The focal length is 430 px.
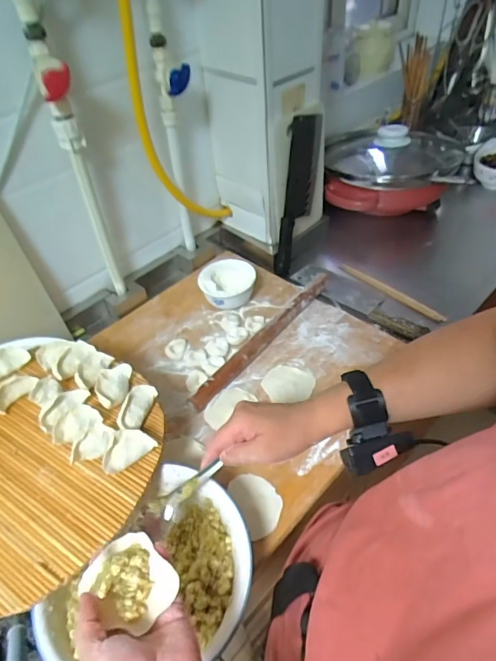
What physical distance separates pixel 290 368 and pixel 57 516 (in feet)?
1.289

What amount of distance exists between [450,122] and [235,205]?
2.487 ft

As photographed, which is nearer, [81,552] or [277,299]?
[81,552]

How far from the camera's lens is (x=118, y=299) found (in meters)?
0.849

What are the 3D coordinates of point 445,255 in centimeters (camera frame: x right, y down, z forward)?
(44.6, -17.0, 97.4)

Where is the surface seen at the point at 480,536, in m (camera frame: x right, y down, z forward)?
(0.123, 0.109, 0.229)

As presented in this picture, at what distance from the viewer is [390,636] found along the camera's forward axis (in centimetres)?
27.5

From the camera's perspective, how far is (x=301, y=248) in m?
0.937

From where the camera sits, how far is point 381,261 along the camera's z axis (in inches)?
38.96

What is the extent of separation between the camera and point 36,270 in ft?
2.342

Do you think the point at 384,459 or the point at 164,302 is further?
the point at 164,302

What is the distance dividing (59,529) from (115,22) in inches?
25.71

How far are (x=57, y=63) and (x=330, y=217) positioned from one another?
0.604 metres

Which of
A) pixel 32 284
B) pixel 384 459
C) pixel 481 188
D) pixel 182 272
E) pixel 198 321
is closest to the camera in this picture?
pixel 384 459

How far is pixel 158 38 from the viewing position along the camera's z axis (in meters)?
0.667

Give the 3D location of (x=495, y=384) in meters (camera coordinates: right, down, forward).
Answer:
(0.226, 0.049, 0.395)

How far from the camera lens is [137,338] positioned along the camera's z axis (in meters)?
0.787

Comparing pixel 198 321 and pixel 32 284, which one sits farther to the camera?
pixel 198 321

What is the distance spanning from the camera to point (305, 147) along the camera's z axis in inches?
32.55

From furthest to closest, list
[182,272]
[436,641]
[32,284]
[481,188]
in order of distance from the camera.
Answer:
1. [481,188]
2. [182,272]
3. [32,284]
4. [436,641]

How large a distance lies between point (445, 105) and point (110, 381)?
117.5cm

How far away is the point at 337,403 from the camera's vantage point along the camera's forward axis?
423 millimetres

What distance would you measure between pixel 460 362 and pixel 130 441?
0.362m
